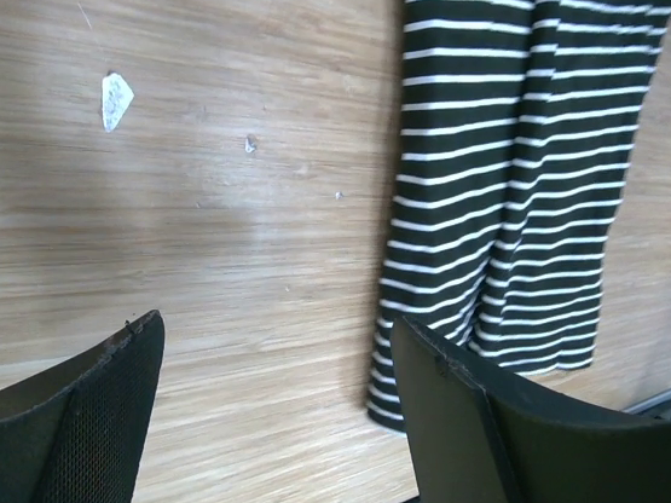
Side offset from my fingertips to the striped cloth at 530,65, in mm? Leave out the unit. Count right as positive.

+107

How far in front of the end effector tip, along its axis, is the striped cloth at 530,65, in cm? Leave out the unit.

11.3

